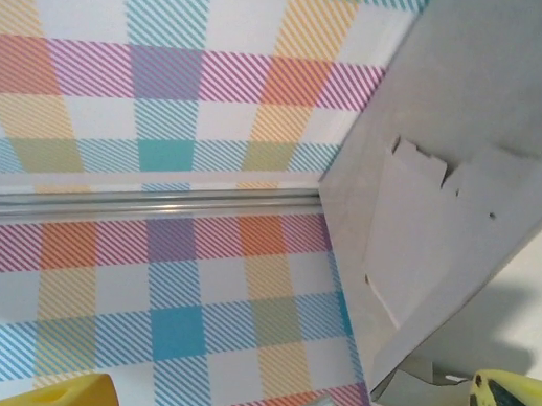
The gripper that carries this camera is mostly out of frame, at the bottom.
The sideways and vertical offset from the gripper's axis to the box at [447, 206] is 17.0cm to the right and 9.0cm down.
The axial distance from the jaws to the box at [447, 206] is 34.2cm.
